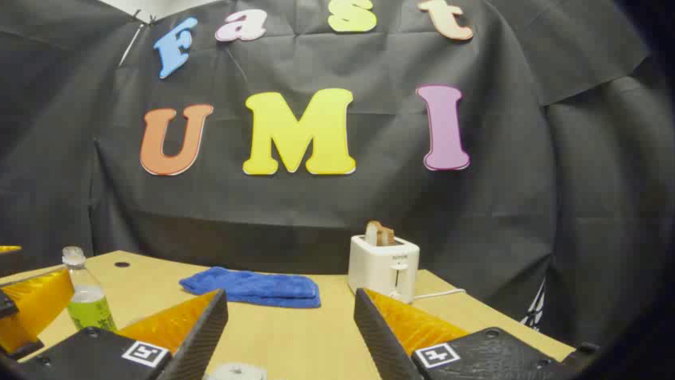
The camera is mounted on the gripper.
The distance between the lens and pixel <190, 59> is 0.820 meters.
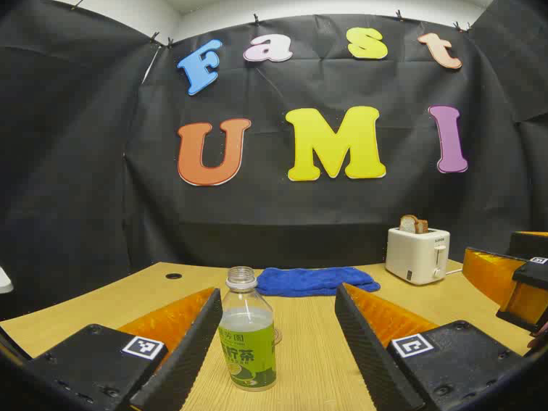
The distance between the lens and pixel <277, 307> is 0.453 meters.
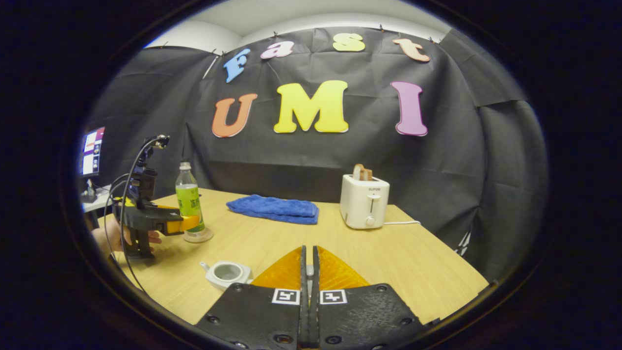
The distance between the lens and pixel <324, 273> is 0.089 meters.
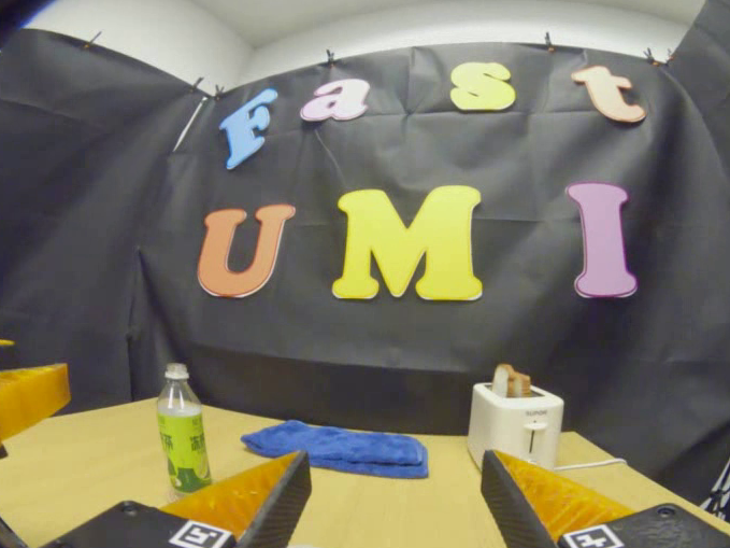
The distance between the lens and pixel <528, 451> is 0.422 meters.
